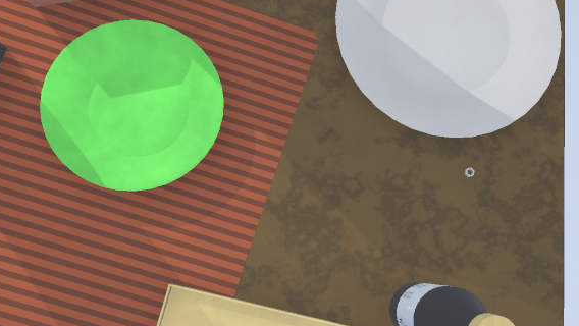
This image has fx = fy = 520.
how far away is the bottle at (452,322) from the camera in this shot
Use m.
=> From the lens, the bottle at (452,322) is about 0.375 m away.
Estimate the camera's range to pixel (136,35). Use m.
=> The depth of pixel (136,35) is 0.596 m.
between the plate at (132,105) and pixel (570,1) which is further from camera
=> Comparing the plate at (132,105) with pixel (570,1), the object at greater depth is pixel (570,1).
Measure the straight-line distance from the plate at (132,105) to the bottle at (452,322). Use m.
=> The distance from the plate at (132,105) to the bottle at (452,322) is 0.406 m.
